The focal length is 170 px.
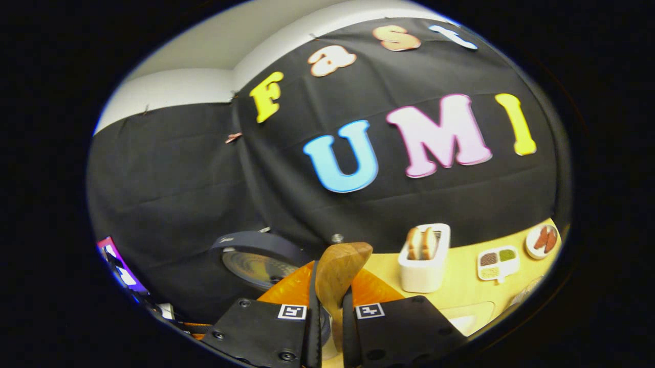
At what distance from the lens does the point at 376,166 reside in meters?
0.623

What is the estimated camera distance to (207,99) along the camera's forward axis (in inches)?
30.48

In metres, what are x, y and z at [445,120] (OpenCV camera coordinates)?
(0.429, -0.282, 0.443)

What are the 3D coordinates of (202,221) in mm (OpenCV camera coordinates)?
(-845, 257, 839)

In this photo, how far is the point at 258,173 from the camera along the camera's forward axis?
2.907 feet

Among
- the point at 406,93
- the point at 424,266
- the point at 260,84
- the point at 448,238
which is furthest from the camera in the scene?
the point at 260,84

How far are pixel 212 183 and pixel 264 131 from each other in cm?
52.3

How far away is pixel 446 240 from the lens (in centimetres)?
34.2

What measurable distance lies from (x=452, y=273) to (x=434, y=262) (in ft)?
0.627

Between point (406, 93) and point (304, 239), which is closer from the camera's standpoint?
point (406, 93)

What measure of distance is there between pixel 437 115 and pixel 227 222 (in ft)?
4.337

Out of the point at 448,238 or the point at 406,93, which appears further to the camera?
the point at 406,93

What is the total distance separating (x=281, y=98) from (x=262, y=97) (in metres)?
0.143

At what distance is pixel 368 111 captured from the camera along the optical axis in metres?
0.572

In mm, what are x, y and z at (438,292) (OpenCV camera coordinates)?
(318, 346, 299)

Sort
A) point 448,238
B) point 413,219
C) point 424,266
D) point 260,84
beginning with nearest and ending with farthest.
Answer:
point 424,266, point 448,238, point 413,219, point 260,84

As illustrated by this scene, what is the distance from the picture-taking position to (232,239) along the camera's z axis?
21.9 centimetres

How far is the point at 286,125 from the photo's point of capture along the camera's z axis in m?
0.754

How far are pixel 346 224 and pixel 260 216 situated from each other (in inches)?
21.96

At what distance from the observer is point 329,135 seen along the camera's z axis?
2.237 feet

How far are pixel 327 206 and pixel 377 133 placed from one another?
0.445 m

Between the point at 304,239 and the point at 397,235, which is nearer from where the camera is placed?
the point at 397,235

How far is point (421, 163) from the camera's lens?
53.0 cm
